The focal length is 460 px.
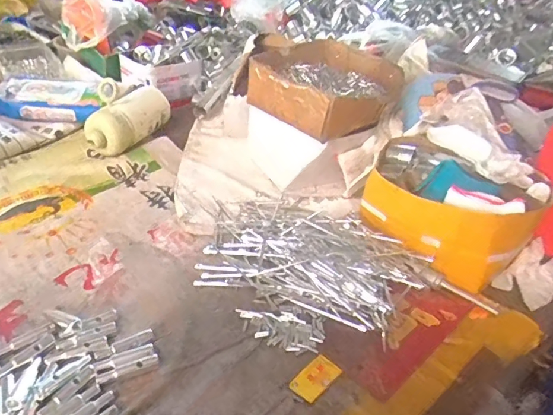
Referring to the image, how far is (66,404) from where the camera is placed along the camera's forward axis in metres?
0.341

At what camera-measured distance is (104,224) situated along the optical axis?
537 mm

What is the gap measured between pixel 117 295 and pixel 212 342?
0.372ft

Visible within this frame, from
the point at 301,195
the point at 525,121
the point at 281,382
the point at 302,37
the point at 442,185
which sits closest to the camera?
the point at 281,382

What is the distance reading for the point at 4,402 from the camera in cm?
33.7

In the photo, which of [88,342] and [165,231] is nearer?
[88,342]

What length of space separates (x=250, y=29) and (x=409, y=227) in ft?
2.323

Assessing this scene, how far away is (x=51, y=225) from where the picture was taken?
527 millimetres

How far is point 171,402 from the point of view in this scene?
0.356 m

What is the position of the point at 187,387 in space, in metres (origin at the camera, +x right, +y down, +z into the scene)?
(-0.073, 0.147, 0.370)

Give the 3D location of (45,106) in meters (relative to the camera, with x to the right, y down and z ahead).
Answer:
(-0.351, -0.154, 0.680)

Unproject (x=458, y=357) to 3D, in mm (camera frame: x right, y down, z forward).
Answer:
(161, 132, 416)

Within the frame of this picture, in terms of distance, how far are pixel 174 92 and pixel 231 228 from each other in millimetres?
386

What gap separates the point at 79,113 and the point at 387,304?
53.5cm

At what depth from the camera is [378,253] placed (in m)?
0.491

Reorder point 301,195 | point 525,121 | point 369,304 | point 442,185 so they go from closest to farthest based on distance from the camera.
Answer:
point 369,304
point 442,185
point 301,195
point 525,121

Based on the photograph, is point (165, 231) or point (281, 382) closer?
point (281, 382)

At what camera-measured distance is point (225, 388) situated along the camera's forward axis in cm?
37.3

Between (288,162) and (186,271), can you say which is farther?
(288,162)

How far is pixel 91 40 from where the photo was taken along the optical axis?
0.814m

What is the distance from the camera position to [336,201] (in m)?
0.605

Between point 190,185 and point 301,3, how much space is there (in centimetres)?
52.6

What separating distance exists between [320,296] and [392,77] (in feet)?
1.128
